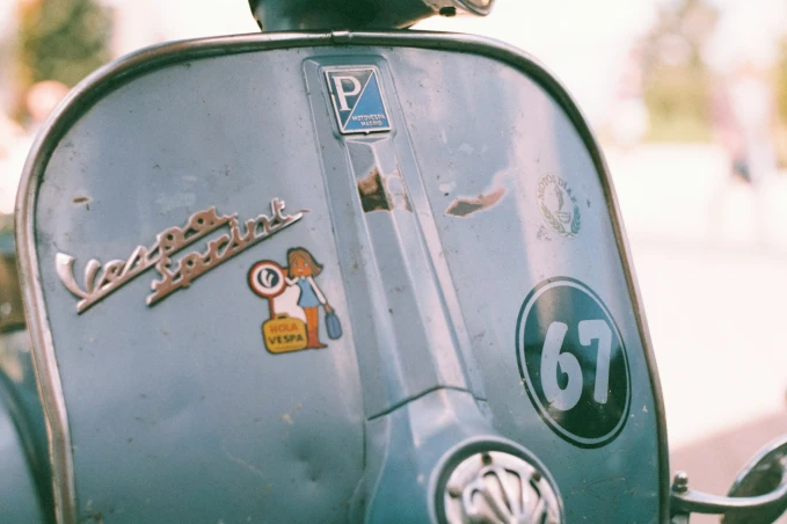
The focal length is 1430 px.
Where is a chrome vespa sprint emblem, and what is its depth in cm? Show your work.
Location: (166, 249)
Opposite edges: (68, 289), (303, 212)
Apparent span = sqrt((303 - 68)^2 + (289 - 212)^2) = 247 px
Physical span: about 19.6 cm
Distance = focal length * physical span / apparent span = 1430 * 19.6 / 247 = 113.5 cm
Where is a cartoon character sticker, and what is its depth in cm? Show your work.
Location: (292, 303)
Opposite edges: (288, 250), (305, 348)
Apparent span = sqrt((305 - 288)^2 + (348 - 250)^2) = 99 px
Physical span: about 8.0 cm
Distance = focal length * physical span / apparent span = 1430 * 8.0 / 99 = 115.6 cm
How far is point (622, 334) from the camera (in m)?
1.273
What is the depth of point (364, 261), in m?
1.177
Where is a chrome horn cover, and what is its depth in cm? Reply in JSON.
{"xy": [498, 512], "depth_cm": 104.4}
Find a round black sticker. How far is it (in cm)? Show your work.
Location: (573, 362)
Opposite edges: (548, 279), (598, 445)
Apparent span = sqrt((598 - 548)^2 + (445 - 279)^2) = 173 px
Physical span: about 14.9 cm
Distance = focal length * physical span / apparent span = 1430 * 14.9 / 173 = 123.2 cm
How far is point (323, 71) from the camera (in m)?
1.221
